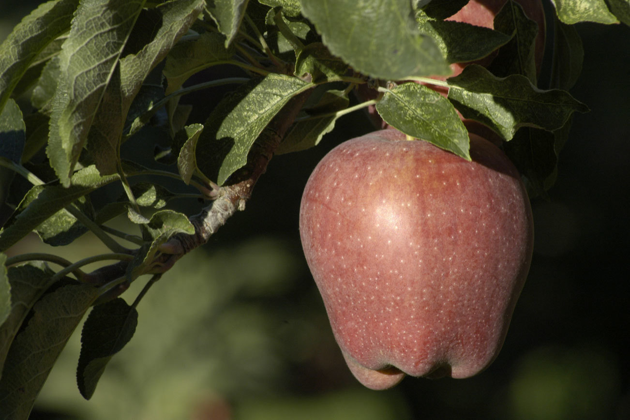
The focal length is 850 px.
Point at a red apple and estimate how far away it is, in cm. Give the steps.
Position in the image: (417, 254)
Endpoints: (392, 129), (438, 376)
Apparent size = √((438 - 392)² + (376 - 129)²) = 251 px
Physical size ≈ 8.4 cm
Distance = focal length × physical size / apparent size = 850 × 8.4 / 251 = 28.4 cm
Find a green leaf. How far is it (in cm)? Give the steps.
Position in the image: (509, 102)
Endpoints: (449, 89), (586, 111)
Apparent size = √((586 - 449)² + (111 - 89)²) = 139 px
Physical size ≈ 4.3 cm
Distance = focal length × physical size / apparent size = 850 × 4.3 / 139 = 26.3 cm
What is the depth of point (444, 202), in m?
0.272
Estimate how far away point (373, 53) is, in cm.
20.1
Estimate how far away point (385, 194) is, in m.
0.276
